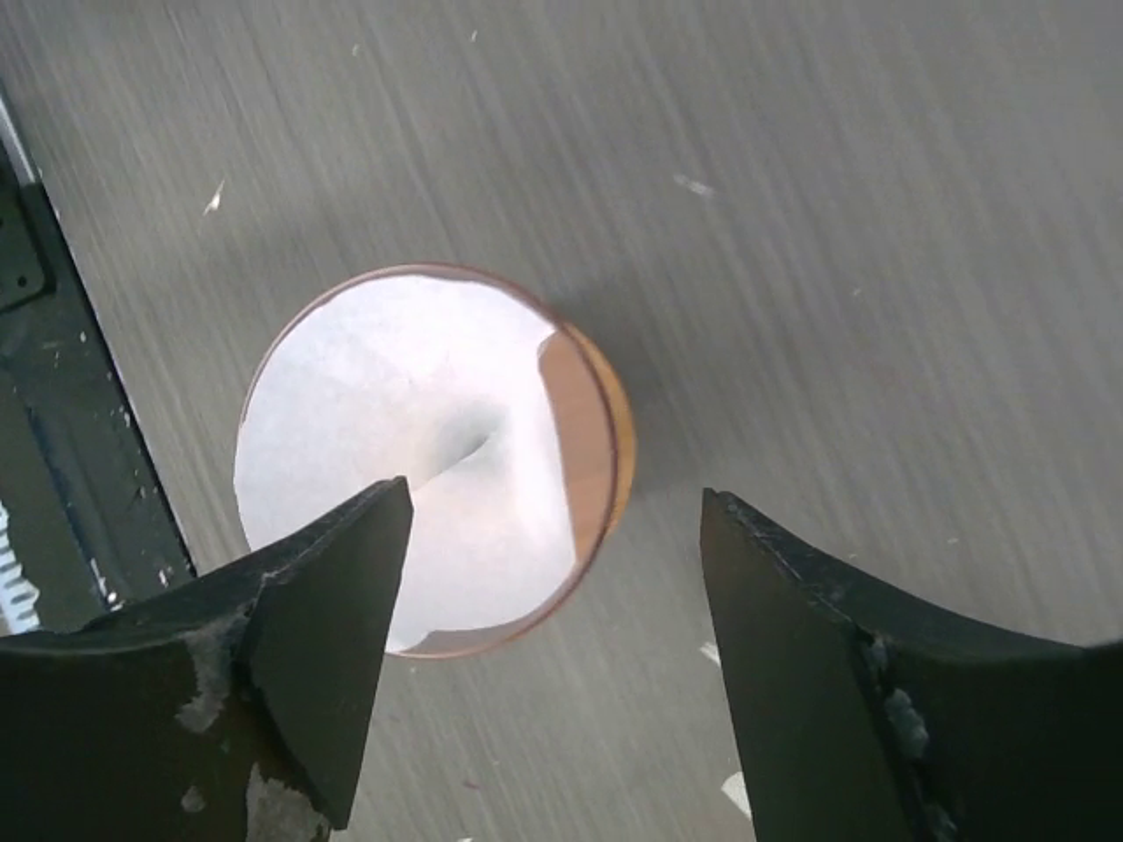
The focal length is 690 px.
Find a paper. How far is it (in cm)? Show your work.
Location: (407, 376)
Edge pixels: (236, 480), (559, 448)
Span in the image = √((559 - 236)² + (480 - 448)²) = 325 px
Actual span ≈ 9.6 cm
Depth = focal length × actual span / span in the image = 690 × 9.6 / 325 = 20.4 cm
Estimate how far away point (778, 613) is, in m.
0.097
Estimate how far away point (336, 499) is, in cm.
20.3
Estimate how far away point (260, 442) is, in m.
0.202
